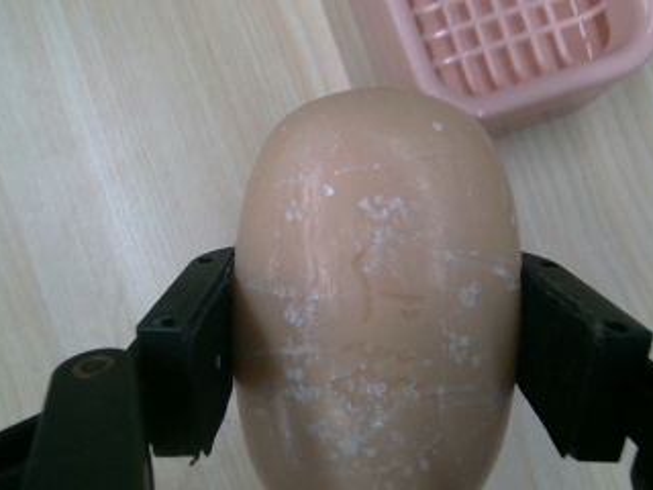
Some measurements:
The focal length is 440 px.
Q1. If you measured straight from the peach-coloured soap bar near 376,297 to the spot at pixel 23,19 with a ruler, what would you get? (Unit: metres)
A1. Roughly 0.178 metres.

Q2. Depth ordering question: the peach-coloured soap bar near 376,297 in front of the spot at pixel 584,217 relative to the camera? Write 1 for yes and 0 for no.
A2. 1

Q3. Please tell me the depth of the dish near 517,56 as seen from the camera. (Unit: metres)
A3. Its depth is about 0.130 metres.

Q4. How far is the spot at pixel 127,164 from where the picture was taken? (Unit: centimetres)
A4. The camera is 16.3 centimetres from the spot at pixel 127,164.

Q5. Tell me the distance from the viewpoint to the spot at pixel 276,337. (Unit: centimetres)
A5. Somewhere near 7.5 centimetres.

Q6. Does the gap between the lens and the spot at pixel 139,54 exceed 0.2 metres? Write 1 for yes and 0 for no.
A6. 0

